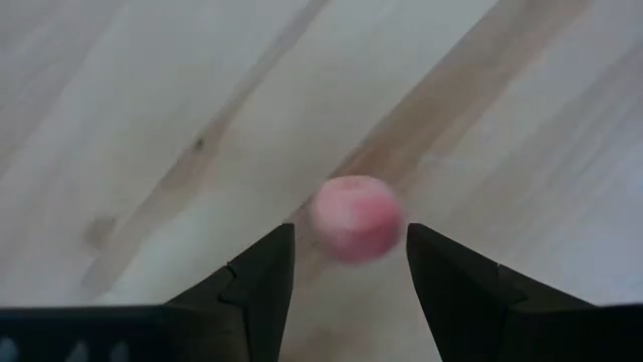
Query: Planning a pinch grasp on the pink berry: how wide is it? (in mm)
Result: About 38 mm
Query: Say the depth of the pink berry. (in mm)
Result: About 122 mm
